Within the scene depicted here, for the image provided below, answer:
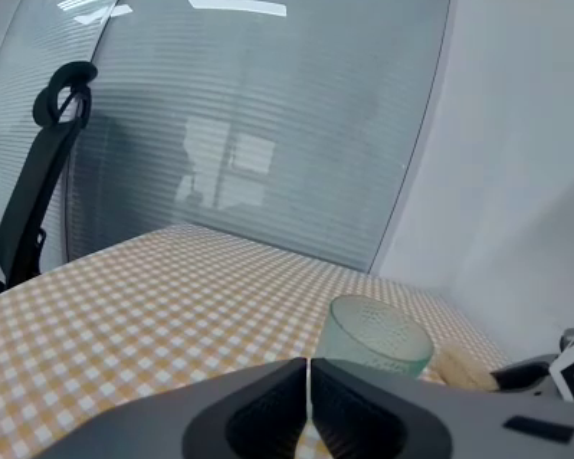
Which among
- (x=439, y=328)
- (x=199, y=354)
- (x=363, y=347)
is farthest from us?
(x=439, y=328)

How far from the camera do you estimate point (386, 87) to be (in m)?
0.49

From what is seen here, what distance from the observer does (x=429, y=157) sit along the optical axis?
0.51 meters

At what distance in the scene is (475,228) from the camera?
0.52 meters

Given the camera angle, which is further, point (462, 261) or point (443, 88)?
point (462, 261)

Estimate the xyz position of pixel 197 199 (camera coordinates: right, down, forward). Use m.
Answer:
(-0.250, -0.088, 0.593)

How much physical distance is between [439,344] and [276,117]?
614 millimetres

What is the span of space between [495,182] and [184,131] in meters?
0.91

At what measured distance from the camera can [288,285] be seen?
0.38 m

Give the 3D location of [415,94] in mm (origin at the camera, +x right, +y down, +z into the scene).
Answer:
(334, -373, 488)

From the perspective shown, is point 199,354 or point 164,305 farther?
point 164,305

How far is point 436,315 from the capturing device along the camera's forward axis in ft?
1.30

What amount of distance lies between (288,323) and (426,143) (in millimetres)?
564

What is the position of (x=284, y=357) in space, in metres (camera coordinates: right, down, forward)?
(-0.004, 0.133, 0.202)

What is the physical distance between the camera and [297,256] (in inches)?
21.49

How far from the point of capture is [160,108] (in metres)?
0.55

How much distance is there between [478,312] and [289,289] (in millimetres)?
518

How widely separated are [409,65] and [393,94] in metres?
0.11

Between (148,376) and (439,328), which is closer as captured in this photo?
(148,376)

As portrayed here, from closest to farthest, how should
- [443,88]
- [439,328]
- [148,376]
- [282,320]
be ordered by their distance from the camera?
[148,376], [282,320], [439,328], [443,88]

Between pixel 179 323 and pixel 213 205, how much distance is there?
0.43 metres

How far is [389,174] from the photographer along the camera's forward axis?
21.17 inches

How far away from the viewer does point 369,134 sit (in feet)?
1.73
